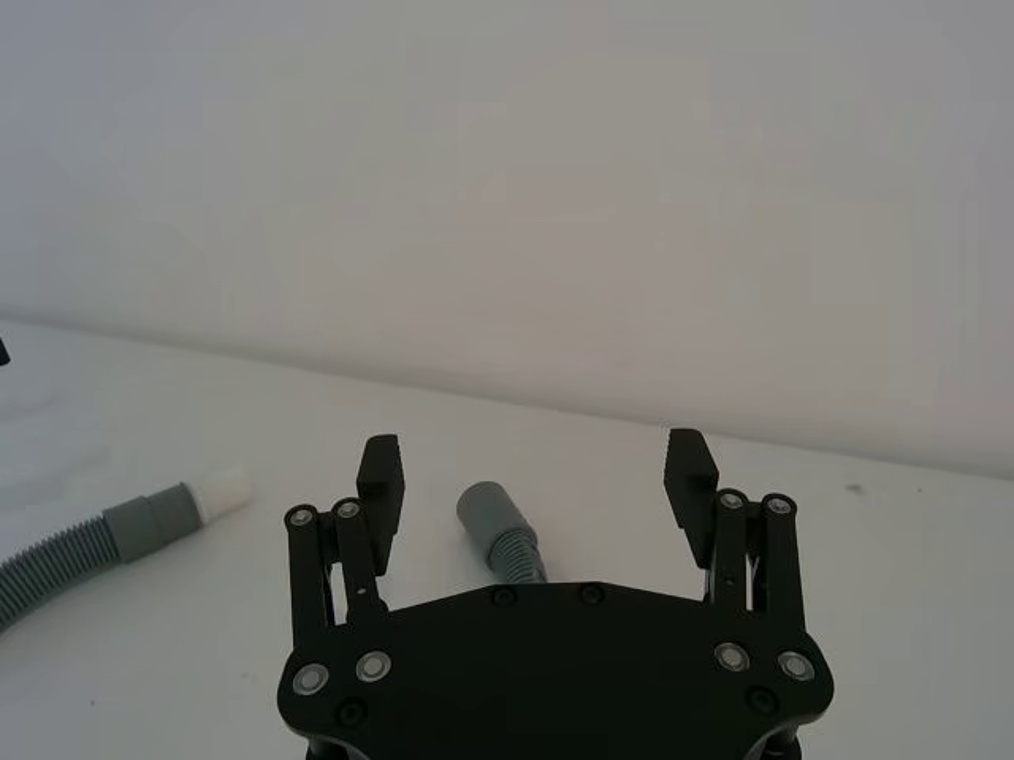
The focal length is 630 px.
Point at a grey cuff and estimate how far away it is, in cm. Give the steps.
Position in the image: (488, 516)
Edge pixels: (471, 537), (516, 508)
Size in the image = √((516 - 471)² + (537 - 508)²) = 54 px
Real size ≈ 2.5 cm
Distance = focal length · real size / size in the image = 630 · 2.5 / 54 = 29.2 cm
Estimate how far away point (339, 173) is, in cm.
39.5
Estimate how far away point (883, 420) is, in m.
0.39
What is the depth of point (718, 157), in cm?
33.6
